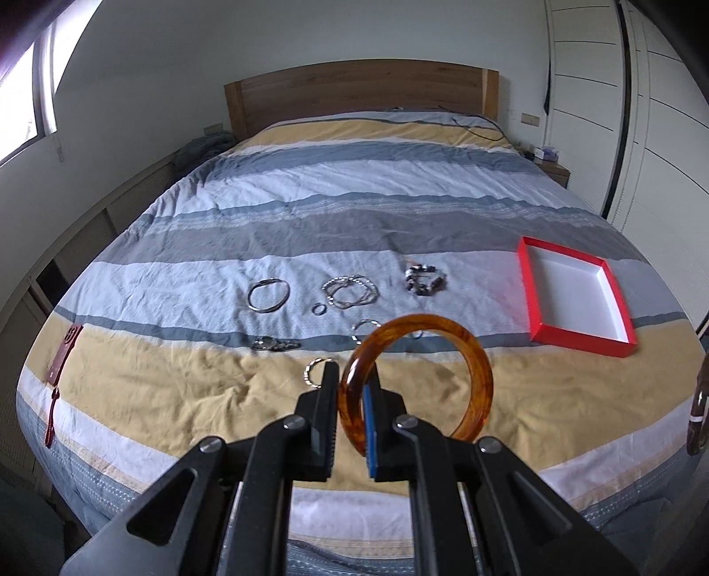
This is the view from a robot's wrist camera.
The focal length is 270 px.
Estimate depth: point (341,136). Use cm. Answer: 119.2 cm
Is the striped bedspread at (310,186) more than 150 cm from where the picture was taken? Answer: No
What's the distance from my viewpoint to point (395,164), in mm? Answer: 843 mm
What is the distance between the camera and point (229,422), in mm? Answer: 262 mm
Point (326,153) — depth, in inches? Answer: 39.9 in
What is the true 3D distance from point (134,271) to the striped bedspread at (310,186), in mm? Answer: 529 mm
